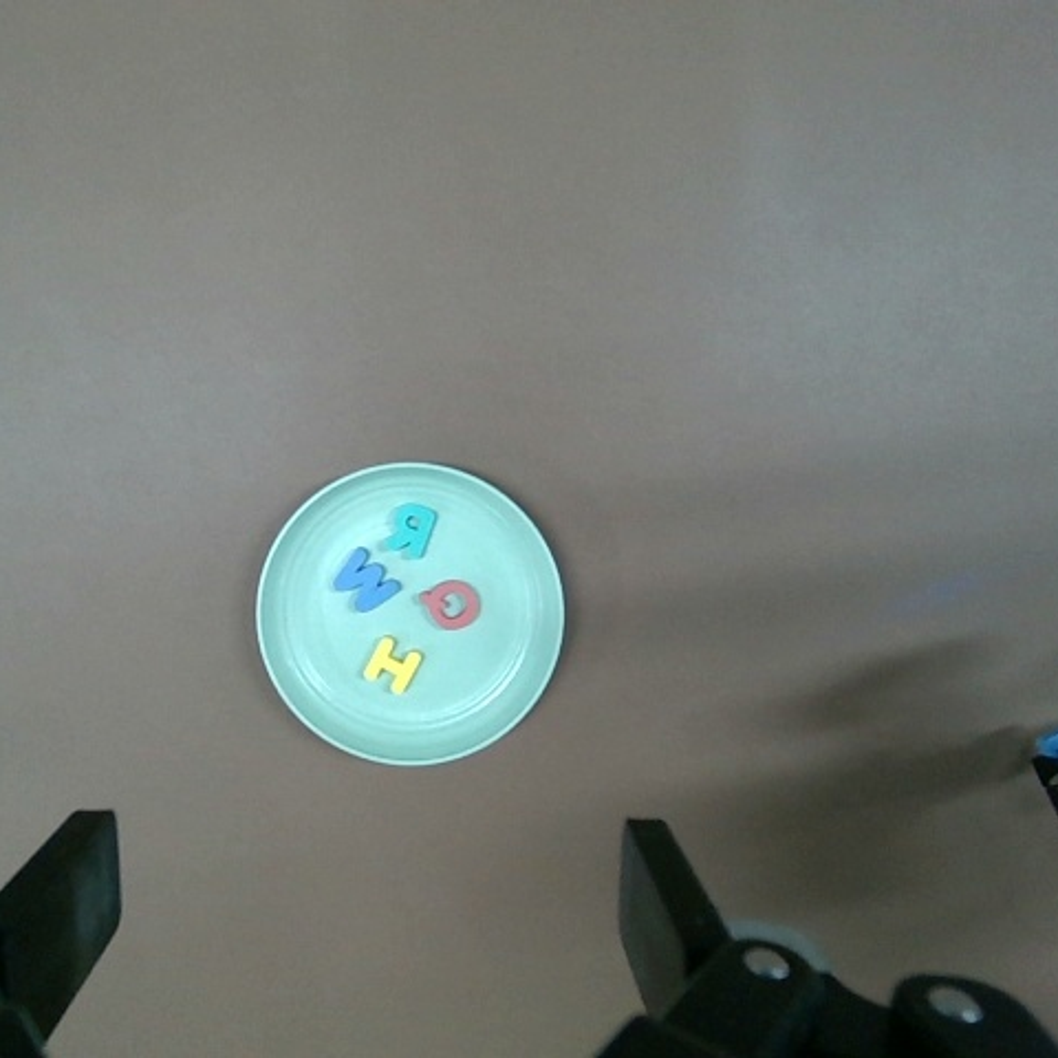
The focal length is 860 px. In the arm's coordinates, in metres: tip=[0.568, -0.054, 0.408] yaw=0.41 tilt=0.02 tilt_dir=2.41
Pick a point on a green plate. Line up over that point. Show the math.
Green plate: at (486, 633)
Spot straight below the gripper: (415, 585)
Gap right in the picture ~ 0.047 m
Gap up in the picture ~ -0.033 m
Picture right, in the arm's axes = (cos(yaw), sin(yaw)) = (cos(0.41), sin(0.41)) = (0.917, 0.399)
Picture up, in the arm's axes = (-sin(yaw), cos(yaw)) = (-0.399, 0.917)
Move = gap right * picture right + gap up * picture up = 0.047 * (0.917, 0.399) + (-0.033) * (-0.399, 0.917) = (0.056, -0.012) m
New position = tip + move = (0.568, -0.054) + (0.056, -0.012) = (0.624, -0.066) m
Length of the move = sqrt(0.056**2 + (-0.012)**2) = 0.057 m
Already lined up (within 0.02 m)? 0.057 >= 0.02, so no
